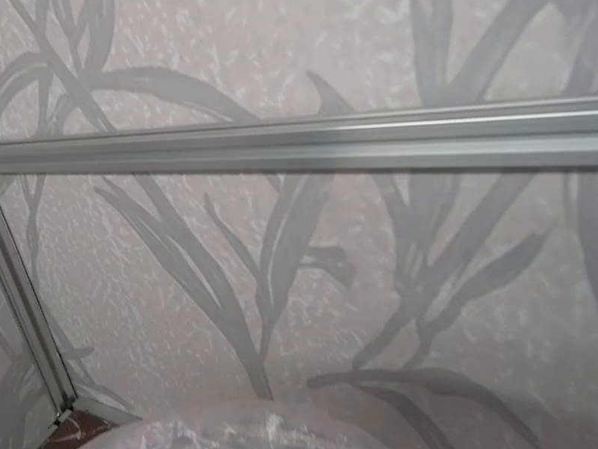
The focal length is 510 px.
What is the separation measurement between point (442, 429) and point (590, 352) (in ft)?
0.472

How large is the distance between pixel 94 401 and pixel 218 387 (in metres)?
0.273

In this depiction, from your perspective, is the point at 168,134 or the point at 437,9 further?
the point at 168,134

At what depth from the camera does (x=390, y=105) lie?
1.228 ft

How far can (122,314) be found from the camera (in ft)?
2.084

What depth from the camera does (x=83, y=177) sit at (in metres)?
0.550

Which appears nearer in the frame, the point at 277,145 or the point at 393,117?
the point at 393,117

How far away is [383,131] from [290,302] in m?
0.205

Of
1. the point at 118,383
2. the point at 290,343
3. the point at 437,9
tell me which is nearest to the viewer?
the point at 437,9

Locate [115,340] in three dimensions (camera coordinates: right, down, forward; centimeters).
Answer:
(-25.5, 15.0, 67.0)

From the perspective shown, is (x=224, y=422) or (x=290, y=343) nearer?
(x=224, y=422)

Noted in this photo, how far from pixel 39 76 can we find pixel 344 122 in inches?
13.89

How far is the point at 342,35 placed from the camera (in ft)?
1.195

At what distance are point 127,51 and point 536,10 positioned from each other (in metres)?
0.322

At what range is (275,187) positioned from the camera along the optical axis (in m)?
0.447

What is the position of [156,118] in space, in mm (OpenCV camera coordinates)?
(-139, -95, 467)

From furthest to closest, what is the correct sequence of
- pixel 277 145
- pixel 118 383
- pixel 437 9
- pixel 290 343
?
1. pixel 118 383
2. pixel 290 343
3. pixel 277 145
4. pixel 437 9

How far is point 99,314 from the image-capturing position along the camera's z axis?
0.658 meters

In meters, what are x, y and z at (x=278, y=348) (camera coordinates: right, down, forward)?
(-0.027, 0.119, 0.538)

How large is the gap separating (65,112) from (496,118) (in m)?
0.417

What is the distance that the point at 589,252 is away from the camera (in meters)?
0.371

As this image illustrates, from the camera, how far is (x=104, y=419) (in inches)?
28.04

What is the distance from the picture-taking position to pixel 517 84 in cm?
33.9
